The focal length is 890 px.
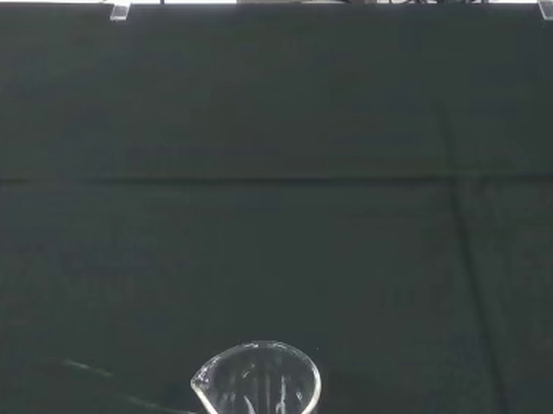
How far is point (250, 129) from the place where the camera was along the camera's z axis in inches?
34.01

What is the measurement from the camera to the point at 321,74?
93.8cm

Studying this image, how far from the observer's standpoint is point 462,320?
0.67m

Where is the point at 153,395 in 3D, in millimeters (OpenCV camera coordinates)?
(-84, 130, 623)

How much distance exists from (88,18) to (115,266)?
1.367 feet

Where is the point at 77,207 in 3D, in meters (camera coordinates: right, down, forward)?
(-0.170, 0.001, 0.780)

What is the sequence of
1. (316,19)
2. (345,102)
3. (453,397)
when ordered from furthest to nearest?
(316,19), (345,102), (453,397)

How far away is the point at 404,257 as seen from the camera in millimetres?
721

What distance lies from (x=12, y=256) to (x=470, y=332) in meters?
0.37

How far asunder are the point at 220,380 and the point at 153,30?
1.888 ft

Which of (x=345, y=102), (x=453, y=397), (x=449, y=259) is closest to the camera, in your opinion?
(x=453, y=397)

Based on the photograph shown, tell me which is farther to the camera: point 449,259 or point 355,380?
point 449,259

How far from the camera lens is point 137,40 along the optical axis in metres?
1.00

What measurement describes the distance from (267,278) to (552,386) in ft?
0.76

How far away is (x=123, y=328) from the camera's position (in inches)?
26.43

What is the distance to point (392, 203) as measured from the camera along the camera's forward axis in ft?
2.54

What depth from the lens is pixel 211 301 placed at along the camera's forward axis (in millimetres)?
690

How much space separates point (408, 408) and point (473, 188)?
253mm

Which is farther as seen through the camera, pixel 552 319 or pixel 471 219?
pixel 471 219

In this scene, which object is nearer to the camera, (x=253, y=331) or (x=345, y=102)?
(x=253, y=331)

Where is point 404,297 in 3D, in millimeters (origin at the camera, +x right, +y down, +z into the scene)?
(99, 70, 686)

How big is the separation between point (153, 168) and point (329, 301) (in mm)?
230

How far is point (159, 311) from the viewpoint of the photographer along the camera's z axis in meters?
0.68
